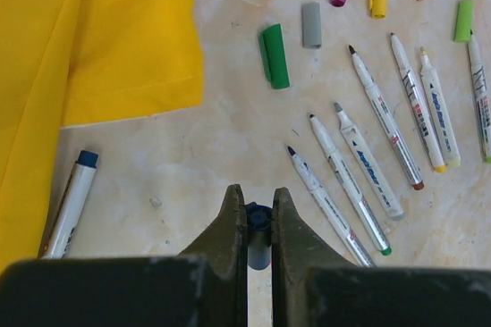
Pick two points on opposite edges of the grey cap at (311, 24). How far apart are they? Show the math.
Physical size ≈ 3.2 cm
Edge pixels: (311, 3), (312, 48)
Size in the image = sqrt((312 - 311)^2 + (48 - 3)^2) = 45 px
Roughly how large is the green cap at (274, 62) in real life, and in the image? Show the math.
Physical size ≈ 4.0 cm
Edge pixels: (269, 27), (278, 88)
Size in the image = sqrt((278 - 269)^2 + (88 - 27)^2) = 62 px
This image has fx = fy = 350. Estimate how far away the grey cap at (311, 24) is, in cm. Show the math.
Distance from the camera = focal length * physical size / size in the image = 350 * 3.2 / 45 = 24.9 cm
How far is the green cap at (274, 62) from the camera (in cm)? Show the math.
Distance from the camera = focal length * physical size / size in the image = 350 * 4.0 / 62 = 22.6 cm
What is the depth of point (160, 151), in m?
0.203
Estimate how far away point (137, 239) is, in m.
0.197
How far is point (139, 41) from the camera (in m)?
0.176
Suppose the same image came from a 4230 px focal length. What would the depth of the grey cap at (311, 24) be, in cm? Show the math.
Distance from the camera = focal length * physical size / size in the image = 4230 * 3.2 / 45 = 300.8 cm
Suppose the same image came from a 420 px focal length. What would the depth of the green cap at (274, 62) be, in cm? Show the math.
Distance from the camera = focal length * physical size / size in the image = 420 * 4.0 / 62 = 27.1 cm
